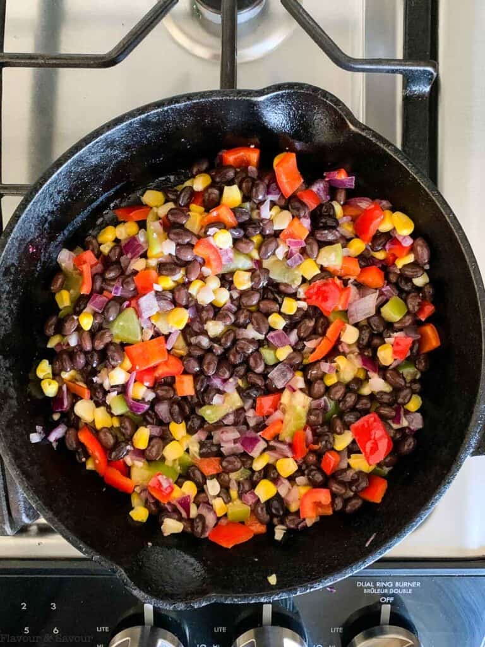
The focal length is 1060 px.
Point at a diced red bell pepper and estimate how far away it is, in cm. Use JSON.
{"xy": [372, 438], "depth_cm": 60.5}
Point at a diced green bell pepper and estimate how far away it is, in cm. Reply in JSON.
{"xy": [151, 472], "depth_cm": 61.4}
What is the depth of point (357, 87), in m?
0.630
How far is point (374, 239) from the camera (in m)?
0.608
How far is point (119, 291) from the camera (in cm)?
60.9
